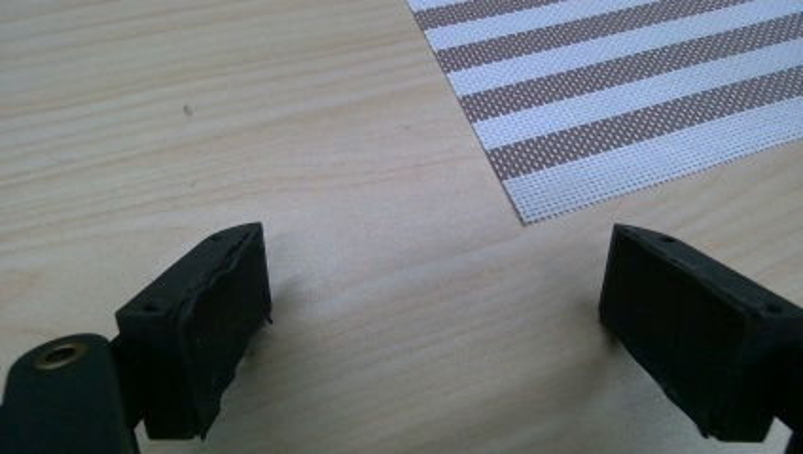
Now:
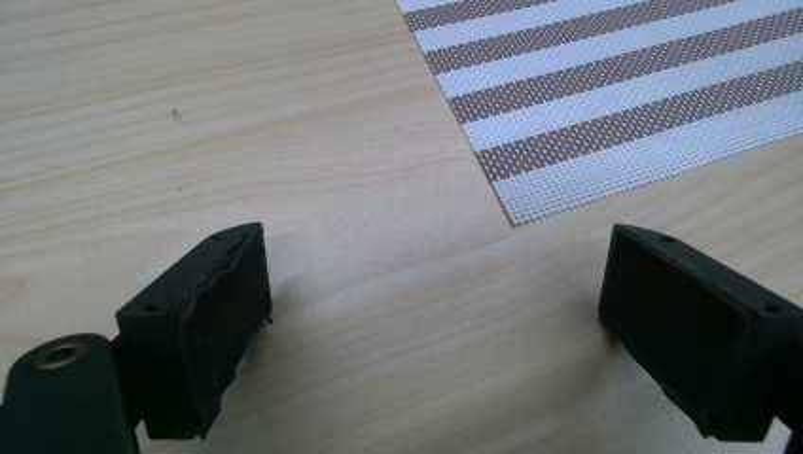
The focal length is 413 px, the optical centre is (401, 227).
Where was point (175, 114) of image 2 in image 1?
[186, 110]
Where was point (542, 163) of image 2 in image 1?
[552, 162]
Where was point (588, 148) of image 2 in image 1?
[598, 148]
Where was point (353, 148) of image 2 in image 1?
[363, 145]
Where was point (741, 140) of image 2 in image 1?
[752, 142]
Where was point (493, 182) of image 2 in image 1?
[503, 180]
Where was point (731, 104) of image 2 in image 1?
[742, 106]
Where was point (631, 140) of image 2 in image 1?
[641, 141]
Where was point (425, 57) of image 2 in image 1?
[435, 56]
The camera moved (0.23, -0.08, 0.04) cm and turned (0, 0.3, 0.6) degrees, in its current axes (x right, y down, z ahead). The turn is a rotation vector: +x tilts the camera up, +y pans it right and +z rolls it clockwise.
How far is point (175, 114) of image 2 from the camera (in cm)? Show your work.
Same point in image 1: (186, 110)
Lens distortion: small
Without the rotation = (186, 110) rotated by (0, -0.3, -0.6) degrees = (182, 112)
Parallax in x = 182 − 175 = 7 px, too small to triangulate
Depth by eye ≈ 13.0 cm
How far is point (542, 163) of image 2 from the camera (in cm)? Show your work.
Same point in image 1: (552, 162)
Lens distortion: small
Without the rotation = (552, 162) rotated by (0, -0.3, -0.6) degrees = (549, 161)
Parallax in x = 549 − 542 = 7 px, too small to triangulate
Depth by eye ≈ 12.1 cm
